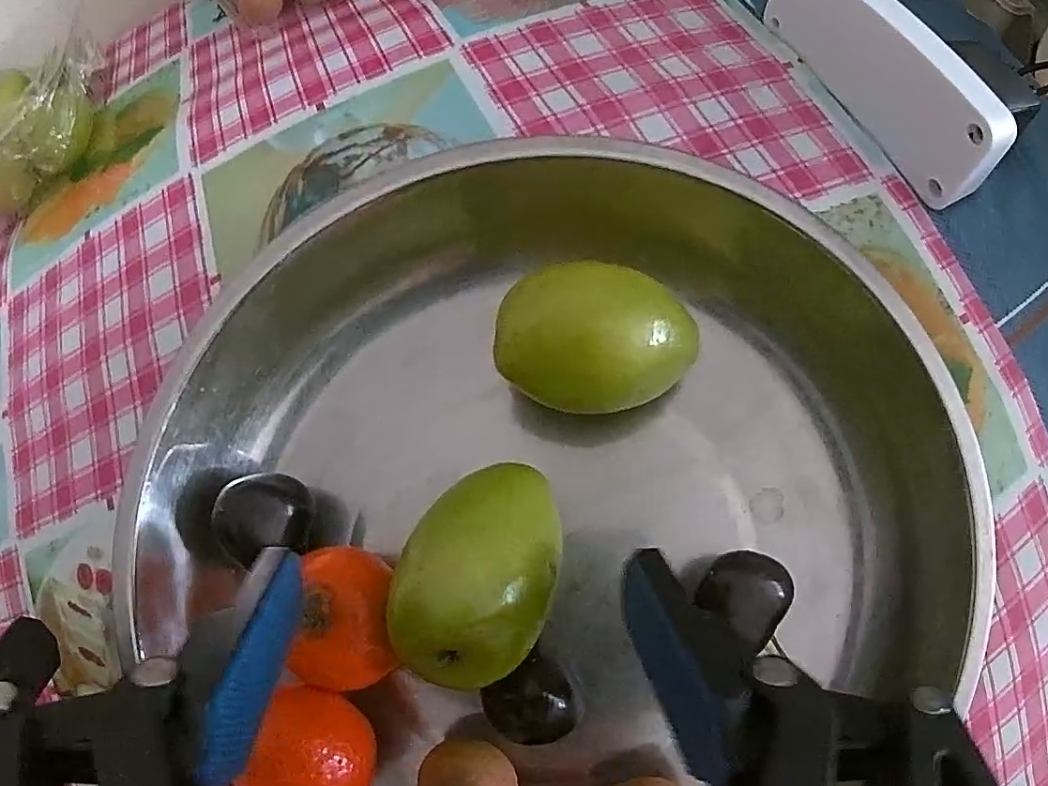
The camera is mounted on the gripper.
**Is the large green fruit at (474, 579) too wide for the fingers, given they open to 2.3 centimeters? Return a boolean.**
True

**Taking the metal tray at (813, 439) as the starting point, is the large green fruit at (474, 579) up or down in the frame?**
Down

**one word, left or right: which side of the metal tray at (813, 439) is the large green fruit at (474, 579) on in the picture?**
Left

